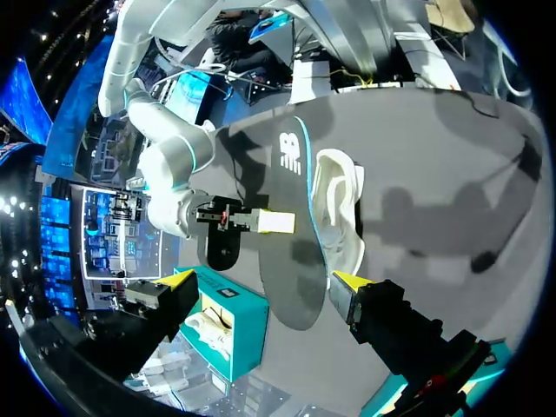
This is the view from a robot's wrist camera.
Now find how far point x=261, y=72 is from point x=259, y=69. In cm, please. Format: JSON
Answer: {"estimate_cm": 7.4}
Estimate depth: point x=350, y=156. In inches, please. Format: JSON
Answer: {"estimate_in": 15.6}
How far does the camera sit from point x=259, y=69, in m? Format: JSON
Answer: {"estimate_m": 1.210}
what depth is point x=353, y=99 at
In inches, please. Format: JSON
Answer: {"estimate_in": 15.6}
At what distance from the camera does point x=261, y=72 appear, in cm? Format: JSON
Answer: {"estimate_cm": 128.1}
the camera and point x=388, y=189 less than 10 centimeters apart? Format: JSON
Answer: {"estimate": false}
